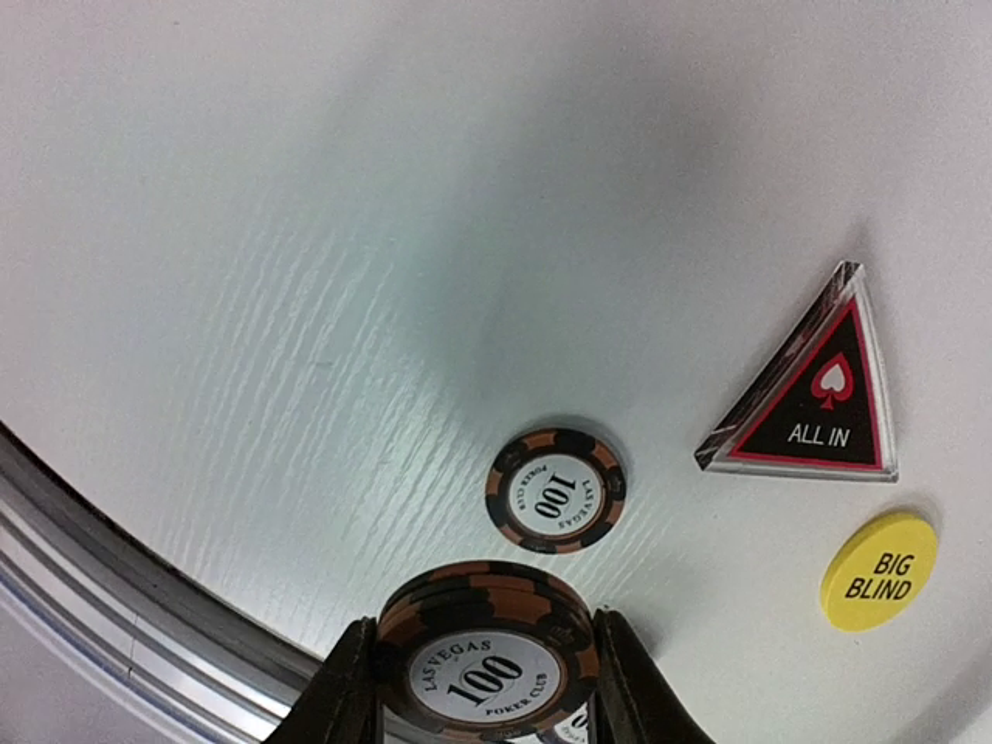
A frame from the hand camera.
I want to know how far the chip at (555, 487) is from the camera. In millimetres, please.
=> 146
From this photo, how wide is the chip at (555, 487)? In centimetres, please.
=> 3.9
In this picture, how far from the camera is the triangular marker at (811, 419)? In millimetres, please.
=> 129
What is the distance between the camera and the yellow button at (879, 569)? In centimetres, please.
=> 14.2
